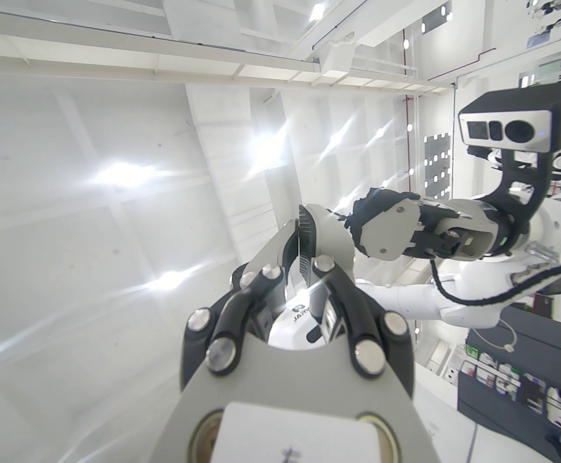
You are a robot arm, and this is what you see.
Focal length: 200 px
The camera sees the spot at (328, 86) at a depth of 10 ft.
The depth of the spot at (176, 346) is 8 ft.
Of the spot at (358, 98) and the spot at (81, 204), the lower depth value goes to the spot at (81, 204).
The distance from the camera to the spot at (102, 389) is 7 ft.
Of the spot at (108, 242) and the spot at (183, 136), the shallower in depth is the spot at (108, 242).
